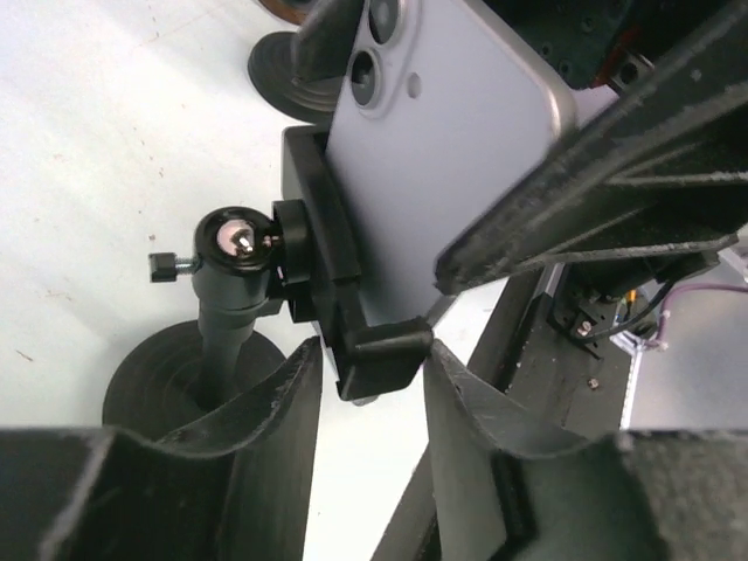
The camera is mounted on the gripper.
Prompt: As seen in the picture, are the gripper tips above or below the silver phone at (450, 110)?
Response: Below

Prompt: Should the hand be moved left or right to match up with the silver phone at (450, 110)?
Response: Right!

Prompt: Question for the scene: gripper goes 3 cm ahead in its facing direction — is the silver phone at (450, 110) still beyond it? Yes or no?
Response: no

